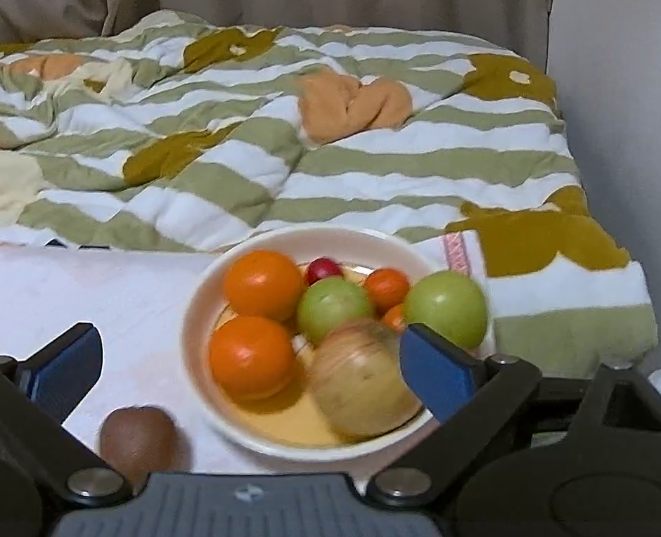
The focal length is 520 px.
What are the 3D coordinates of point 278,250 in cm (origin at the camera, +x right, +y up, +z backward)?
(-4.1, 1.5, -42.2)

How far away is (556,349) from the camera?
520 mm

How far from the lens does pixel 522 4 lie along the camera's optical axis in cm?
124.6

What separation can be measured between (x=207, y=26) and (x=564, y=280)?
1.16 meters

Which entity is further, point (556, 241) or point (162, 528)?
point (556, 241)

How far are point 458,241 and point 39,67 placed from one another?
1.09 meters

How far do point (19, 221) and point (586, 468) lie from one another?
90.8 cm

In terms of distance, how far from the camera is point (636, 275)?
20.80 inches

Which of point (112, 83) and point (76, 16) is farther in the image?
point (76, 16)

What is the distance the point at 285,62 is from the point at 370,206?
520mm

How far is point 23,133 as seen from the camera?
0.94 meters

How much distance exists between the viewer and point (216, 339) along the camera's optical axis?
33.9cm

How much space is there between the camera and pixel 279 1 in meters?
1.35

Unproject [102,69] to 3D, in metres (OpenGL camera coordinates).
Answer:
(-0.534, 0.469, -1.097)

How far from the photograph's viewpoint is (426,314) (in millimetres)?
314

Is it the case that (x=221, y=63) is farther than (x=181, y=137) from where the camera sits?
Yes

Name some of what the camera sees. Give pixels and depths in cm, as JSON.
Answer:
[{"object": "brown kiwi", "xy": [138, 438], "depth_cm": 29.2}, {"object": "bowl", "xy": [201, 372], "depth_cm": 34.9}]

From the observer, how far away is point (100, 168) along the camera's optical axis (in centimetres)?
84.5
